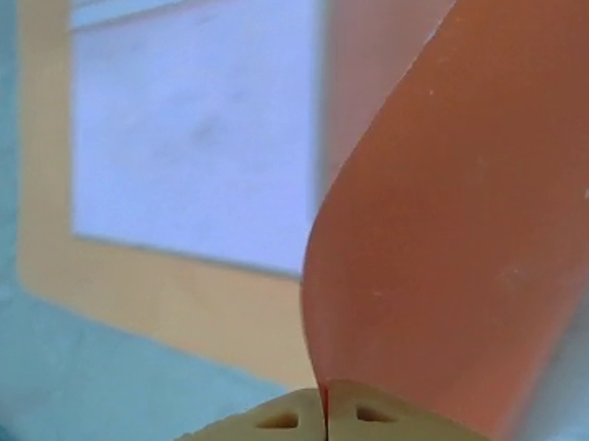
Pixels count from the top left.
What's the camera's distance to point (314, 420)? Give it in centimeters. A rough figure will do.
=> 8 cm
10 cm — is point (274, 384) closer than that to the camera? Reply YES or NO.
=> NO
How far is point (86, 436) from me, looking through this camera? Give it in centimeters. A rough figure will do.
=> 44 cm
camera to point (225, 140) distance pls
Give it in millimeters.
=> 204 mm
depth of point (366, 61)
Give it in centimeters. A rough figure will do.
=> 18 cm
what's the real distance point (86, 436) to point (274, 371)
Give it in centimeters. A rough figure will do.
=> 21 cm
